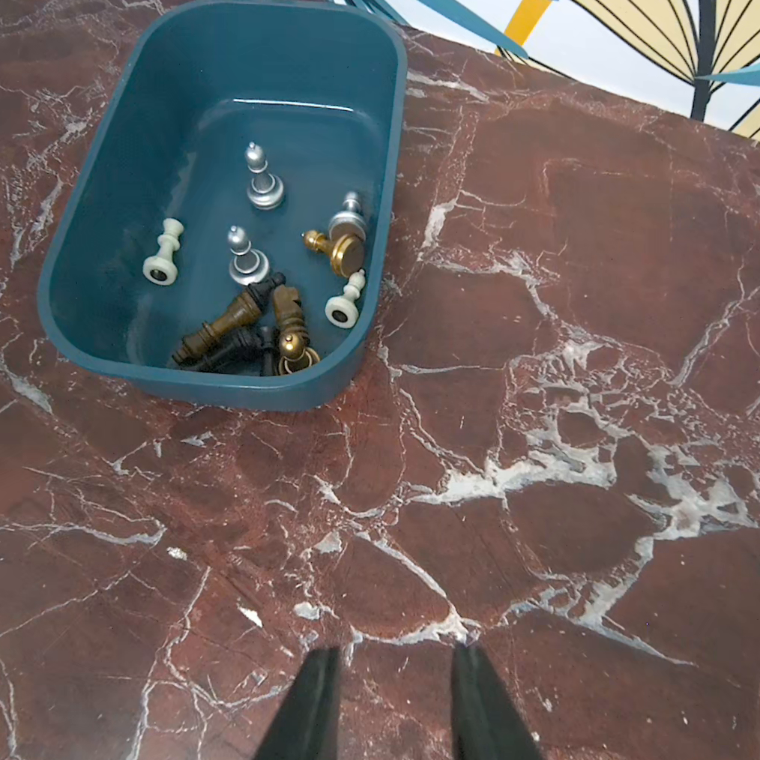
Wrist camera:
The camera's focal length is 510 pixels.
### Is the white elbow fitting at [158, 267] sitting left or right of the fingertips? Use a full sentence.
The white elbow fitting at [158, 267] lies to the gripper's left.

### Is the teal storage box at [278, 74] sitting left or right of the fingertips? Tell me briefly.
The teal storage box lies to the gripper's left.

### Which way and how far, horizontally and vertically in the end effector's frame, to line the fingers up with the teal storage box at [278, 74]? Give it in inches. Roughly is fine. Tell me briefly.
Move the gripper 3 inches left and 4 inches up.

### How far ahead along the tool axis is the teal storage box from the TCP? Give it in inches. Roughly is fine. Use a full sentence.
Along the gripper's pointing direction, the teal storage box lies ahead of the fingertips by 14 inches.

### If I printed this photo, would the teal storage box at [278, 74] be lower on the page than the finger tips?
No.

